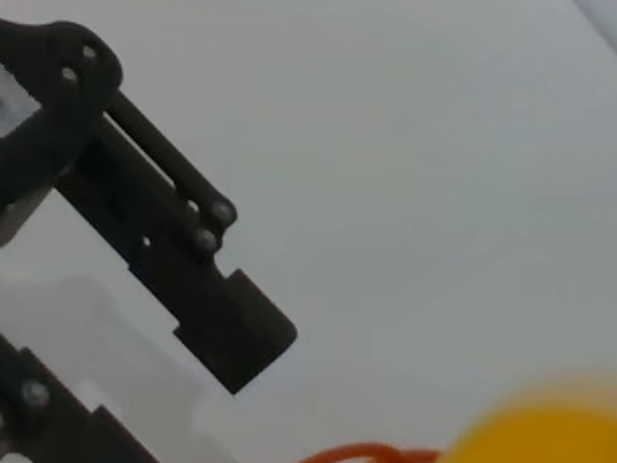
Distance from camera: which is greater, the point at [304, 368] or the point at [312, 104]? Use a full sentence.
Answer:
Comparing the point at [304, 368] with the point at [312, 104], the object at greater depth is the point at [312, 104].
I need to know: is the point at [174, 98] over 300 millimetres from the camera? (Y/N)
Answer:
Y
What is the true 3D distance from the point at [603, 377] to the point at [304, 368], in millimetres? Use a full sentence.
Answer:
The segment joining the point at [603, 377] and the point at [304, 368] has a length of 100 millimetres.
